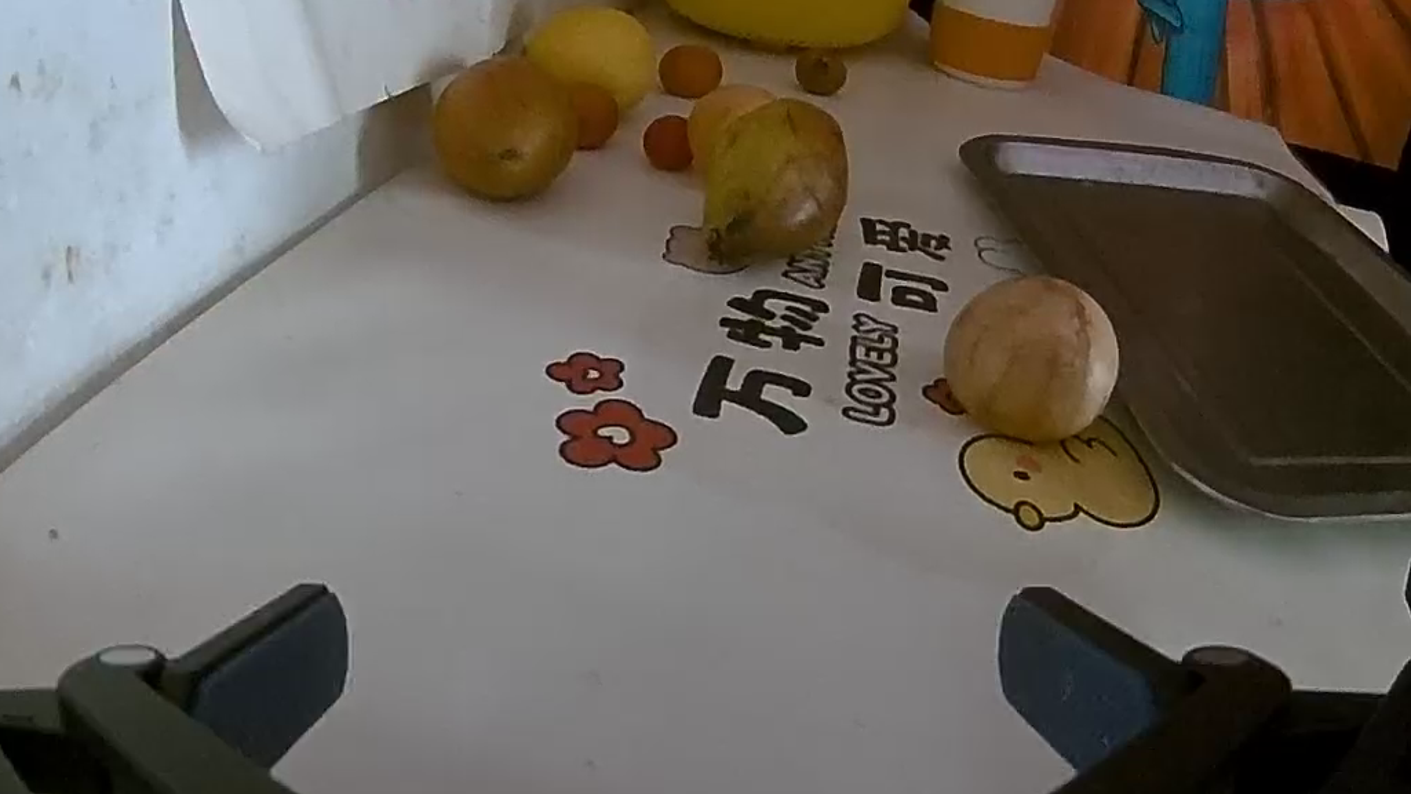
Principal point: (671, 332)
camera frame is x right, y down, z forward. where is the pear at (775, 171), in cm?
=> (3.5, -5.9, 34.5)
